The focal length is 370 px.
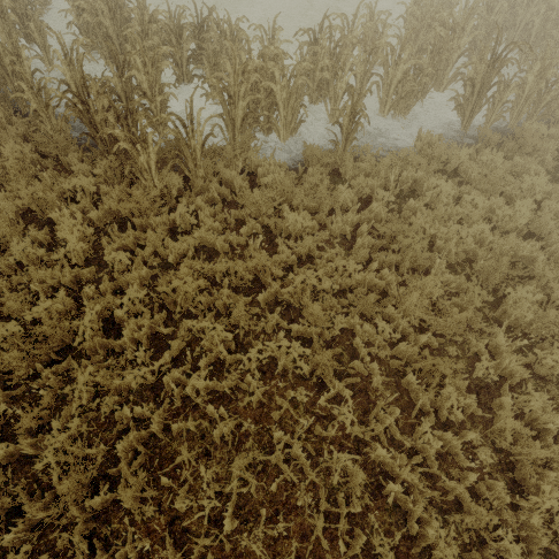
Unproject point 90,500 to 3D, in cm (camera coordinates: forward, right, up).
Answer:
(396, -198, -230)

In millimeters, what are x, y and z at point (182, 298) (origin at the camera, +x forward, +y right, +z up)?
(5259, -1396, -258)

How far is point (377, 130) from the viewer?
8.05 m

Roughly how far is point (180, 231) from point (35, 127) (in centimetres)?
371

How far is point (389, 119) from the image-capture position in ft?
27.3

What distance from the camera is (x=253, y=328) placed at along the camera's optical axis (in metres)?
4.95

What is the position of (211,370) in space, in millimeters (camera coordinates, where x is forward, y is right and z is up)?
(5028, -929, -1217)

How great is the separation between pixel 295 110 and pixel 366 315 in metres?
4.40

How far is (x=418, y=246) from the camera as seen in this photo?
557 centimetres

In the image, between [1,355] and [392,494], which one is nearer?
[392,494]

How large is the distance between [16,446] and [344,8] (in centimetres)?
1447

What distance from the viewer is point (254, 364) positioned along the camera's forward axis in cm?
468

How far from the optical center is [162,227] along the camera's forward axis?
5.85m

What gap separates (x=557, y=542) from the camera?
4.28m

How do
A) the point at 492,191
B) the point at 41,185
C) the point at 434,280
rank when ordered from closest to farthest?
the point at 434,280 < the point at 41,185 < the point at 492,191

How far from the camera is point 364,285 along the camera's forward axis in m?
5.75

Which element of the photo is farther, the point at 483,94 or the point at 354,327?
the point at 483,94

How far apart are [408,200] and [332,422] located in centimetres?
423

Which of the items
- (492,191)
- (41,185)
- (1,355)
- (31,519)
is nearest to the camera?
(31,519)

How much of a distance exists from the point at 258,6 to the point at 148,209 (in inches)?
391

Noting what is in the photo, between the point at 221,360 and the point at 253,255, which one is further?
the point at 253,255

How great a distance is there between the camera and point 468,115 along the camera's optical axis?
7.74 metres

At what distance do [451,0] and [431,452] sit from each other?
1152 centimetres
